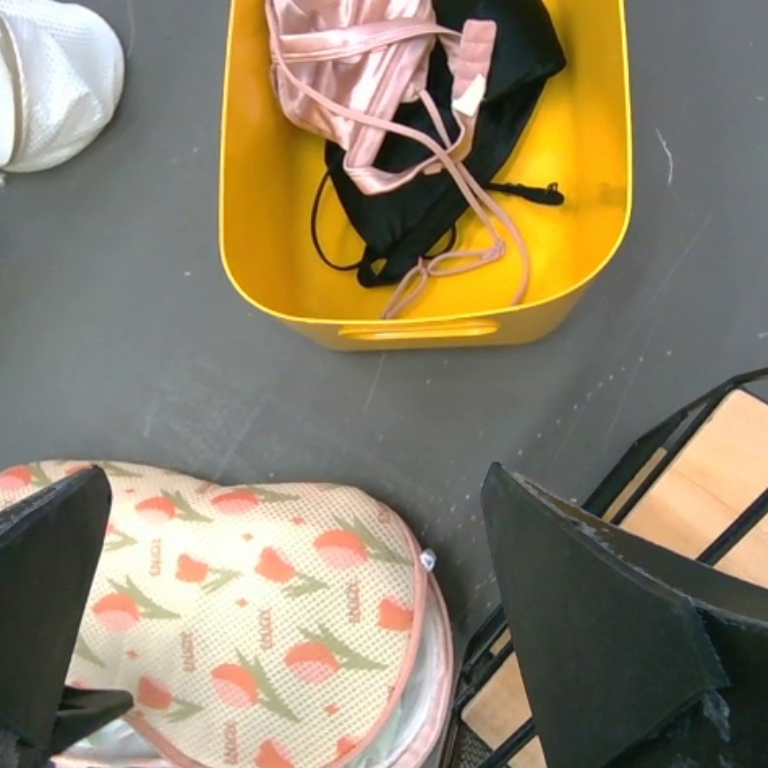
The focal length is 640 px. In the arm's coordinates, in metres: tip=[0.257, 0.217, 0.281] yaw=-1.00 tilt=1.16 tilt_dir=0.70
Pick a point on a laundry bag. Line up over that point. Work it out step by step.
Laundry bag: pixel (269, 619)
Where the gripper would land: (406, 535)
Error right in the image ~ -0.078 m
Error up in the image ~ -0.047 m
Image right, in the arm's axes = (cos(yaw), sin(yaw)) = (cos(-1.00), sin(-1.00)) = (0.540, -0.841)
Image up, in the arm's axes = (-sin(yaw), cos(yaw)) = (0.841, 0.540)
Move = error right * image right + error up * image up = -0.078 * (0.540, -0.841) + (-0.047) * (0.841, 0.540) = (-0.082, 0.040) m
New position = tip + move = (0.257, 0.217) + (-0.082, 0.040) = (0.175, 0.257) m
Length of the move = sqrt((-0.082)**2 + 0.040**2) = 0.091 m
Lined up to begin with (within 0.02 m)? 0.091 >= 0.02, so no
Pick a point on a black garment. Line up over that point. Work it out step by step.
Black garment: pixel (399, 226)
Where the gripper would land: (406, 535)
Error right in the image ~ 0.002 m
Error up in the image ~ 0.198 m
Image right, in the arm's axes = (cos(yaw), sin(yaw)) = (cos(-1.00), sin(-1.00)) = (0.540, -0.841)
Image up, in the arm's axes = (-sin(yaw), cos(yaw)) = (0.841, 0.540)
Move = error right * image right + error up * image up = 0.002 * (0.540, -0.841) + 0.198 * (0.841, 0.540) = (0.168, 0.105) m
New position = tip + move = (0.257, 0.217) + (0.168, 0.105) = (0.425, 0.322) m
Length of the move = sqrt(0.168**2 + 0.105**2) = 0.198 m
Lined up to begin with (within 0.02 m)? 0.198 >= 0.02, so no
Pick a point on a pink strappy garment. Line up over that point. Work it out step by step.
Pink strappy garment: pixel (349, 57)
Where the gripper would land: (406, 535)
Error right in the image ~ -0.018 m
Error up in the image ~ 0.284 m
Image right, in the arm's axes = (cos(yaw), sin(yaw)) = (cos(-1.00), sin(-1.00)) = (0.540, -0.841)
Image up, in the arm's axes = (-sin(yaw), cos(yaw)) = (0.841, 0.540)
Move = error right * image right + error up * image up = -0.018 * (0.540, -0.841) + 0.284 * (0.841, 0.540) = (0.229, 0.168) m
New position = tip + move = (0.257, 0.217) + (0.229, 0.168) = (0.486, 0.385) m
Length of the move = sqrt(0.229**2 + 0.168**2) = 0.284 m
Lined up to begin with (within 0.02 m)? 0.284 >= 0.02, so no
